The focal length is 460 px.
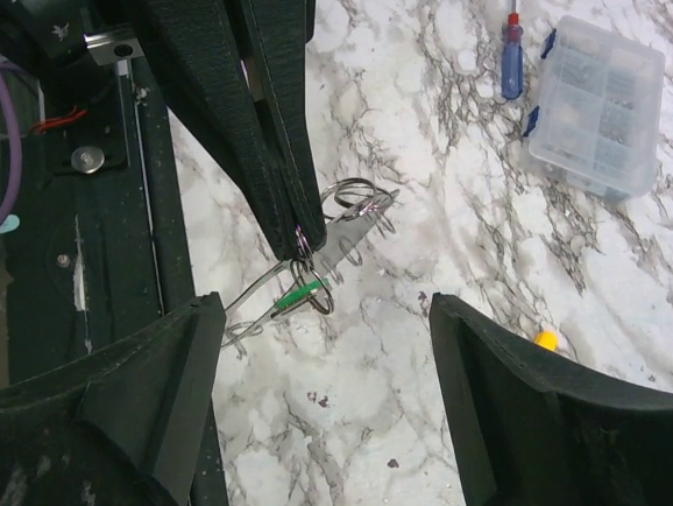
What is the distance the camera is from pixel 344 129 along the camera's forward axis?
492 millimetres

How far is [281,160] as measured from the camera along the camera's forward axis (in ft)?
0.436

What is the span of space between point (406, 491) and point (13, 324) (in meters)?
0.366

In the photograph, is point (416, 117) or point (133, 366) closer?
point (133, 366)

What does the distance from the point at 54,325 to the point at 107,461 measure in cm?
37.7

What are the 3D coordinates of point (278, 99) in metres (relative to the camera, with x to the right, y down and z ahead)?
(-0.016, -0.042, 0.124)

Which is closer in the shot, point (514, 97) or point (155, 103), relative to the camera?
point (155, 103)

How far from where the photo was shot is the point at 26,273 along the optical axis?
15.95 inches

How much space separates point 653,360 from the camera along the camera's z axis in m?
0.454

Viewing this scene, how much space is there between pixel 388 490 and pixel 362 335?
13.2 centimetres

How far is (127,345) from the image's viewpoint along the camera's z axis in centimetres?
10.1

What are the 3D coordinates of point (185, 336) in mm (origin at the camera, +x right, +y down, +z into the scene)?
(-38, 21, 116)

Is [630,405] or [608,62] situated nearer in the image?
[630,405]

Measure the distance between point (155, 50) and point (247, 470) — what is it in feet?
1.120

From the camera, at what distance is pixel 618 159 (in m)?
0.477

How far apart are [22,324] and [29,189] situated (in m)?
0.128

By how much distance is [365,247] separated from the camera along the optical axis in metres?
0.453

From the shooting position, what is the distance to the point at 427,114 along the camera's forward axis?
20.14 inches

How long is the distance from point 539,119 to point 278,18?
437 mm

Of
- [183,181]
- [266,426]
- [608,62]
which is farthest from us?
[608,62]

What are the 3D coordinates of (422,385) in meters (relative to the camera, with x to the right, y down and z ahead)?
(0.079, 0.121, 0.418)

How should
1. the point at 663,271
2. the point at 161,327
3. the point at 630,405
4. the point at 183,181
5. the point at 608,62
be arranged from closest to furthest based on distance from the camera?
1. the point at 630,405
2. the point at 161,327
3. the point at 183,181
4. the point at 663,271
5. the point at 608,62

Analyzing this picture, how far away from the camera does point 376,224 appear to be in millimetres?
462
